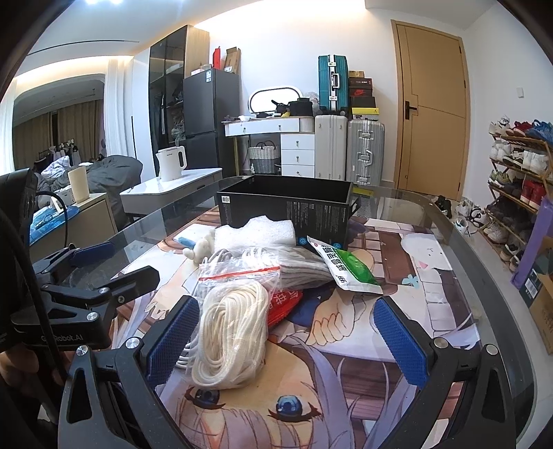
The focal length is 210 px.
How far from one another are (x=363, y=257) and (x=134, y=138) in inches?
148.74

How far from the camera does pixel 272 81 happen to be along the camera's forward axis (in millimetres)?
2006

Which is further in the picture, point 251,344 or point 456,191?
point 456,191

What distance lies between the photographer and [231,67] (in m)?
1.97

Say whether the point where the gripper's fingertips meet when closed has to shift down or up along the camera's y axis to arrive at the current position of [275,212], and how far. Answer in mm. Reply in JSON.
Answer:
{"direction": "up", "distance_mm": 69}

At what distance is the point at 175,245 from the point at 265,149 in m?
2.02

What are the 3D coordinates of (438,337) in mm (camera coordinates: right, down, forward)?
(61, 40, 62)

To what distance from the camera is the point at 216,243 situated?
23.6 cm

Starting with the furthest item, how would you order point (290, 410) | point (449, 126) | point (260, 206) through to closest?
point (449, 126) > point (260, 206) > point (290, 410)

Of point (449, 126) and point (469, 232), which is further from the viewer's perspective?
point (449, 126)

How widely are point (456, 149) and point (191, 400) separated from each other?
2.83m

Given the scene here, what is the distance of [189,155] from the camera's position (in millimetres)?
2337

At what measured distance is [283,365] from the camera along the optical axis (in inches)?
5.50

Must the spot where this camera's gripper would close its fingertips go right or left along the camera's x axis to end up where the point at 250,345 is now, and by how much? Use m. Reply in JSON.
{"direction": "left", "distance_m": 0.026}

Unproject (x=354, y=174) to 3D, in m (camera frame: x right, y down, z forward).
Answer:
(0.635, -0.606, 1.865)

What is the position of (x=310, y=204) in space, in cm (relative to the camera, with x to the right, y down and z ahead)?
(2.7, -4.0, 24.3)

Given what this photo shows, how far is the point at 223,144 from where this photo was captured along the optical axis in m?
2.20

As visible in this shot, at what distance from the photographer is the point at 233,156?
2.38 meters

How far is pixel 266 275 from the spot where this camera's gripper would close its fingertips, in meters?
0.04

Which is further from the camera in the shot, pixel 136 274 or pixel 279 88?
pixel 279 88

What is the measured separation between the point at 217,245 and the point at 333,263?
13.0 cm

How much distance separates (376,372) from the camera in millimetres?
127

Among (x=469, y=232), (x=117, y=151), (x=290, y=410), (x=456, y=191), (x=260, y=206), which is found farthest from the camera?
(x=117, y=151)

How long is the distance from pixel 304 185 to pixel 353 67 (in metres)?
2.37

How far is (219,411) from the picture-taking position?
0.335 feet

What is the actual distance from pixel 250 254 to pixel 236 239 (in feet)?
0.17

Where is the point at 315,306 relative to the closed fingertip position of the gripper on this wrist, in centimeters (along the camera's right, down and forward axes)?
(2.7, 2.8, 6.6)
